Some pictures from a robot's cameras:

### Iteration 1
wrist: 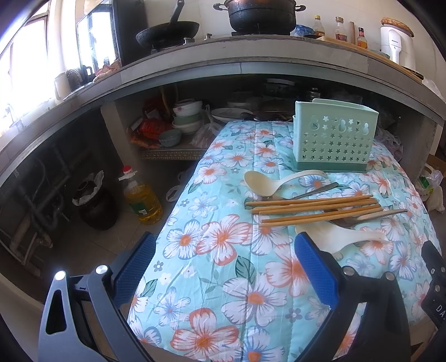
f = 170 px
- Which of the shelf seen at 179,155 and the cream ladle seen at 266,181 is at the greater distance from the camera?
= shelf
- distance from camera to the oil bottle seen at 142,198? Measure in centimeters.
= 78.5
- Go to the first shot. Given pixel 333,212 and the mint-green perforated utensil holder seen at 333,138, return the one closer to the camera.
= pixel 333,212
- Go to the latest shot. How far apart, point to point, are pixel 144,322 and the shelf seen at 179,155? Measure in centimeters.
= 67.7

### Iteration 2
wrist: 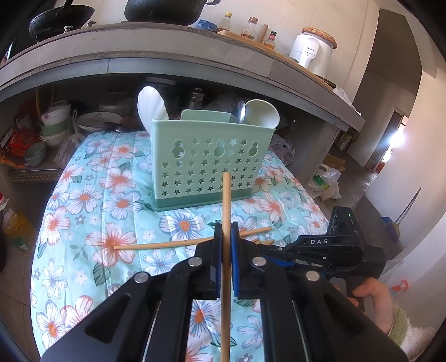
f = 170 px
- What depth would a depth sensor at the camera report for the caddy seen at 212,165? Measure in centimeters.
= 24.3
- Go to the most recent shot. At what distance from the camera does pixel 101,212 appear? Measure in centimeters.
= 20.2
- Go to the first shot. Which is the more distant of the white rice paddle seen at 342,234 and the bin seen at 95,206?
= bin
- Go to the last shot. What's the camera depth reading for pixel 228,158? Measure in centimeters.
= 24.9
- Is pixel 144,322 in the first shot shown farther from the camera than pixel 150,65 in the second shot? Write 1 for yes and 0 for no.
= 0
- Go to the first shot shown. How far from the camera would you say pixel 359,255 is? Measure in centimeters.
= 16.5
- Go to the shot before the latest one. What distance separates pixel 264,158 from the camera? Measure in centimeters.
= 35.5
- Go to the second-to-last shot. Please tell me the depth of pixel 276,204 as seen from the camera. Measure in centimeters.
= 25.4
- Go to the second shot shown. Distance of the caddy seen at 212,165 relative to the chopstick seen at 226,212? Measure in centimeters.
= 13.6
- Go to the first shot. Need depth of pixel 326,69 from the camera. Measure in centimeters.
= 32.7
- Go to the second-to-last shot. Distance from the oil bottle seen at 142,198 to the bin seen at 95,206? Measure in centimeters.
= 30.4
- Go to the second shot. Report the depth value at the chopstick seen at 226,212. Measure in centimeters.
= 11.8
